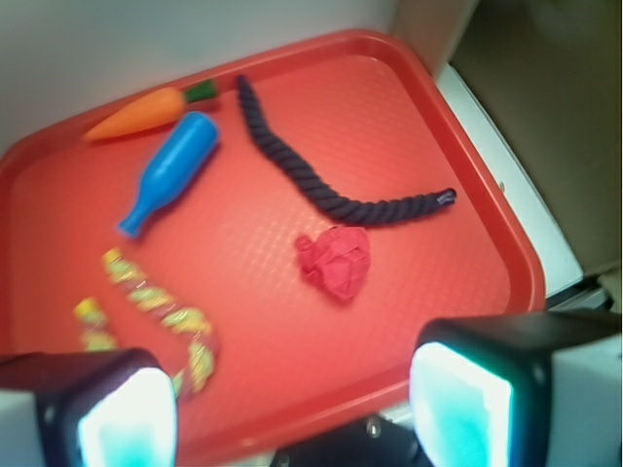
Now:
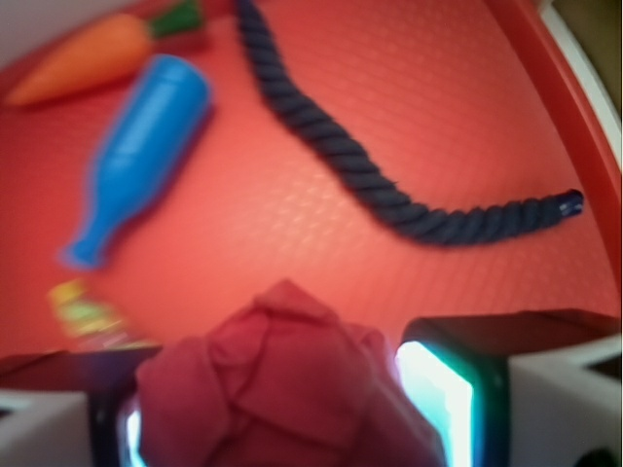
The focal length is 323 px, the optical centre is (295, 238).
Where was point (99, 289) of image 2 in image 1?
[136, 254]
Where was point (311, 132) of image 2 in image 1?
[278, 156]
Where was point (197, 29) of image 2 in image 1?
[213, 98]
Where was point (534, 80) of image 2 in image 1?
[428, 123]
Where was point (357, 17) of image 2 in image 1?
[312, 90]
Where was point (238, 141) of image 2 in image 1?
[234, 163]
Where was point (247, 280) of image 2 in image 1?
[234, 248]
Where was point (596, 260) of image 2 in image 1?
[478, 237]
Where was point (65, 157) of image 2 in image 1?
[122, 172]
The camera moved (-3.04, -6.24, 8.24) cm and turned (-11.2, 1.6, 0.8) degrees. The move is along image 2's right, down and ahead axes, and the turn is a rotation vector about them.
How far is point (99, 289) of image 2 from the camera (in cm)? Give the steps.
In image 1: (136, 254)
Lens distortion: too large to triangulate
Depth ≈ 16.8 cm
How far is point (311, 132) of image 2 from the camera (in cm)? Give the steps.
In image 1: (278, 156)
Lens distortion: small
With the camera's turn undone = (278, 156) rotated by (11.2, -1.6, -0.8) degrees = (266, 84)
Parallax in y = 84 - 132 = -48 px
Pixels from centre = 84 - 238 = -154 px
Depth = (focal length × move down - pixels from centre × move ahead) / parallax = (323 × (-6.24) - (-154) × 8.24) / (-48) = (-2015.52 - (-1268.96)) / (-48) = -746.56 / (-48) = 15.6 cm
